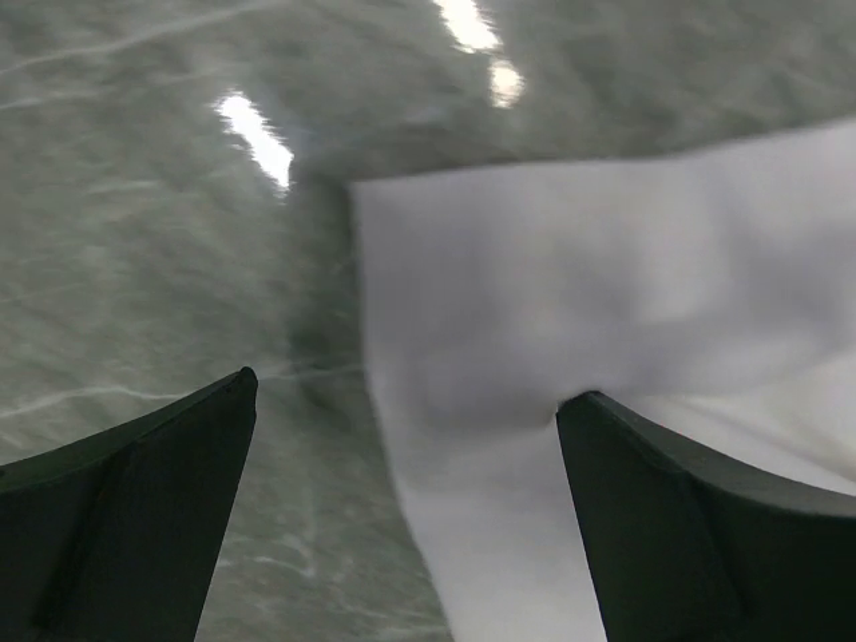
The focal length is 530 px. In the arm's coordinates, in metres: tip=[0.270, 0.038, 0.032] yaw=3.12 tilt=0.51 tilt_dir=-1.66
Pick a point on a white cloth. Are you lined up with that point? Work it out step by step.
White cloth: at (682, 286)
Going straight down, the gripper lands at: (405, 353)
Offset right in the image: about 0.086 m
Offset up in the image: about 0.024 m
Image right, in the arm's axes = (cos(yaw), sin(yaw)) = (cos(3.12), sin(3.12)) = (-1.000, 0.022)
Image up, in the arm's axes = (-sin(yaw), cos(yaw)) = (-0.022, -1.000)
Move = offset right * image right + offset up * image up = 0.086 * (-1.000, 0.022) + 0.024 * (-0.022, -1.000) = (-0.087, -0.022) m
New position = tip + move = (0.270, 0.038) + (-0.087, -0.022) = (0.183, 0.016) m
Length of the move = sqrt((-0.087)^2 + (-0.022)^2) = 0.090 m
Lined up (within 0.02 m)? 0.090 >= 0.02, so no
